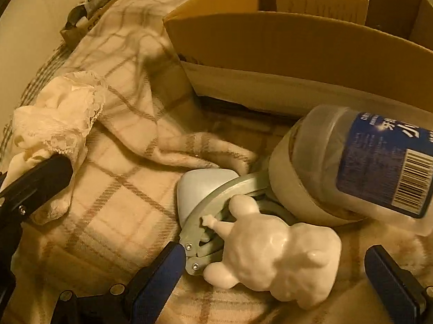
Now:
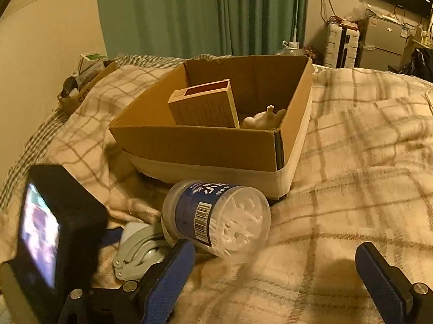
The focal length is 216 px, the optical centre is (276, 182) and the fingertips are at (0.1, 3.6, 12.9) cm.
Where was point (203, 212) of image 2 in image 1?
[421, 168]
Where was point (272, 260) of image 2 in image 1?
out of view
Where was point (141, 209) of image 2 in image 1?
[221, 148]
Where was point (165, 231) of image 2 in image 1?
[298, 187]
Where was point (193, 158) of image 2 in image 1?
[336, 75]
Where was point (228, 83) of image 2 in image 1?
out of view
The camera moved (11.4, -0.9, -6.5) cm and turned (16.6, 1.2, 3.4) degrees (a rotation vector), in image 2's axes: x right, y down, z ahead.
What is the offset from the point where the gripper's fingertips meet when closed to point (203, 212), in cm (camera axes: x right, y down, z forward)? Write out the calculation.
In image 1: (421, 168)
Lens distortion: too large to triangulate
Depth by eye ≈ 14.8 cm
Right of the camera ≈ -5.2 cm
Down from the camera ≈ 2.2 cm
From the fingertips = (right, down, depth) - fingertips = (-5.2, 2.2, 14.8) - (0.1, 3.6, 12.9) = (-5.3, -1.4, 1.9) cm
Between the fingers? no
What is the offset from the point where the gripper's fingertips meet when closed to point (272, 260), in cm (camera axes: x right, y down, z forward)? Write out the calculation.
In image 1: out of view, so can't triangulate
Depth by eye ≈ 13.9 cm
Right of the camera ≈ -0.2 cm
Down from the camera ≈ 5.3 cm
From the fingertips = (right, down, depth) - fingertips = (-0.2, 5.3, 13.9) - (0.1, 3.6, 12.9) = (-0.3, 1.7, 1.0) cm
Between the fingers? no
